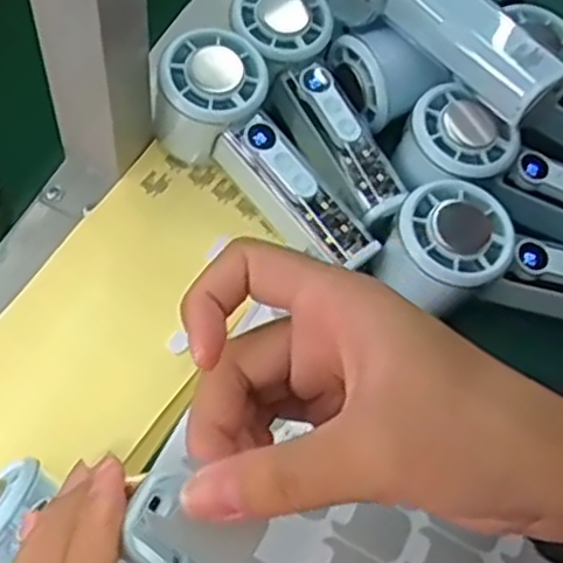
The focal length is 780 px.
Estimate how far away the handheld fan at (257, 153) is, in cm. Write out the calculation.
Endpoints: (198, 30), (350, 269)
Real size: about 15.6 cm
Apparent size = sqrt((350 - 198)^2 + (269 - 30)^2) = 283 px
Depth = focal length * real size / apparent size = 780 * 15.6 / 283 = 43.0 cm
